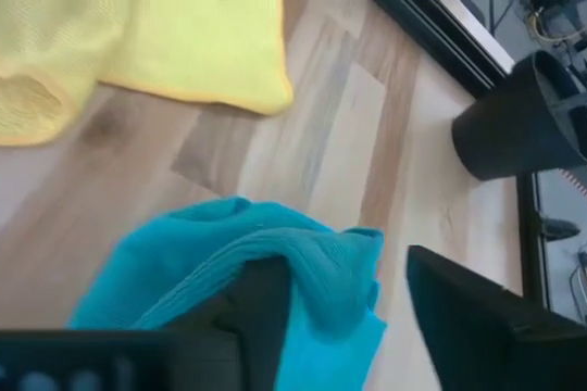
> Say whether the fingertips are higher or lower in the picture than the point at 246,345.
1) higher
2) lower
1
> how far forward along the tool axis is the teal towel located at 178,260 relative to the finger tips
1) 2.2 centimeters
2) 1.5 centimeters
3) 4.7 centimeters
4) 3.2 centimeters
3
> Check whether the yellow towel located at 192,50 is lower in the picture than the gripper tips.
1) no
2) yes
1
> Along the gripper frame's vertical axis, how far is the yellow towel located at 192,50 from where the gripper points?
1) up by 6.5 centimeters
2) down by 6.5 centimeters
1
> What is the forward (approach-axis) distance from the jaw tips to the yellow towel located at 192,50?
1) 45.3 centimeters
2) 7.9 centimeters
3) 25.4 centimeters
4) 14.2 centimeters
4
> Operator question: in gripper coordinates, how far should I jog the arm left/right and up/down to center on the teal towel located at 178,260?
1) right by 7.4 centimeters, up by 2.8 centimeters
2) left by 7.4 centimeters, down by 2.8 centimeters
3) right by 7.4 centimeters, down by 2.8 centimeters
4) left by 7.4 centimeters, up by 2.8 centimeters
2
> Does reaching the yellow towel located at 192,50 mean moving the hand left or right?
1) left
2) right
1
